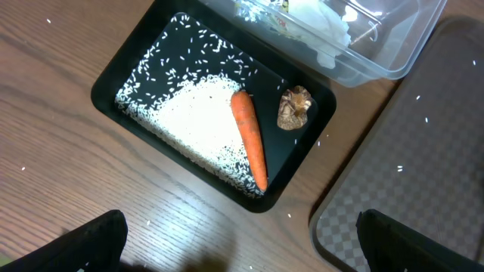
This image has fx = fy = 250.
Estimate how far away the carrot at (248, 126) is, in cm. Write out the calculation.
Physical size ≈ 13.1 cm
Edges: (237, 92), (267, 185)
Size in the image = √((267 - 237)² + (185 - 92)²) = 98 px
Depth = focal length × physical size / size in the image = 250 × 13.1 / 98 = 33.4 cm
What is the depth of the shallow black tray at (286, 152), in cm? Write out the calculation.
Physical size ≈ 28.1 cm
Edges: (126, 40), (303, 159)
Size in the image = √((303 - 126)² + (159 - 40)²) = 213 px
Depth = focal length × physical size / size in the image = 250 × 28.1 / 213 = 33.0 cm
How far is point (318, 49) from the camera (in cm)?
31.4
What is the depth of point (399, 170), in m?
0.350
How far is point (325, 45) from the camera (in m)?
0.288
